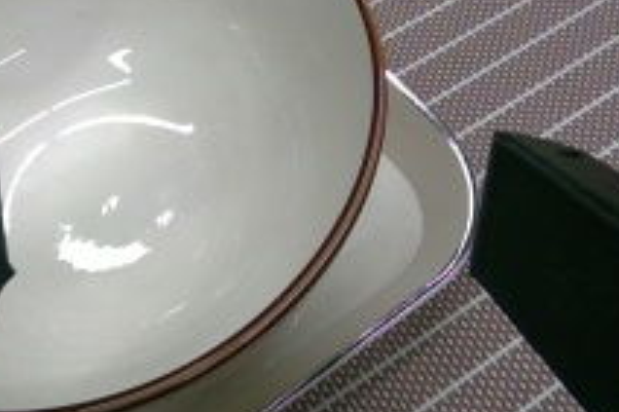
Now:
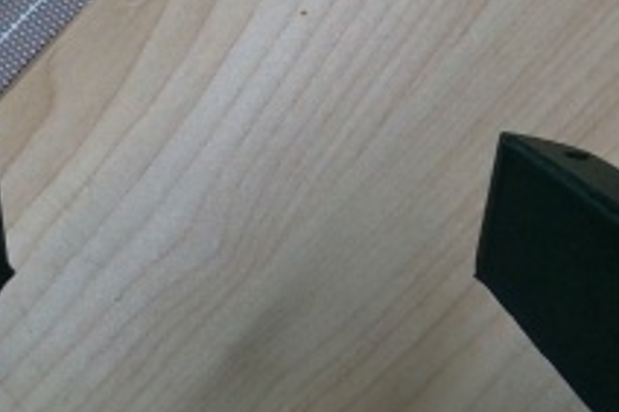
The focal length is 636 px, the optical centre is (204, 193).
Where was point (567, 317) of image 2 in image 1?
on the gripper
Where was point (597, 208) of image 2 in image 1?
on the gripper
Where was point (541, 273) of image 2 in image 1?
on the gripper
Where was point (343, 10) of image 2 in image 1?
out of view
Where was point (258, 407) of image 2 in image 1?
out of view
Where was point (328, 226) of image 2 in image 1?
out of view
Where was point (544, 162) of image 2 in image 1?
on the gripper
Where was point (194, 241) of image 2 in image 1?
out of view
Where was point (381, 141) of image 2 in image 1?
out of view
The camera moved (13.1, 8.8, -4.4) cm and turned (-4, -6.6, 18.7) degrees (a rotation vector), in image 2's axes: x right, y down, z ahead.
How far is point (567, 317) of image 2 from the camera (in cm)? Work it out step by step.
In image 1: it moves with the camera, so can't triangulate
Estimated depth ≈ 8.3 cm
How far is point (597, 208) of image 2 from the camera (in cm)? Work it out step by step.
In image 1: it moves with the camera, so can't triangulate
Estimated depth ≈ 7.7 cm
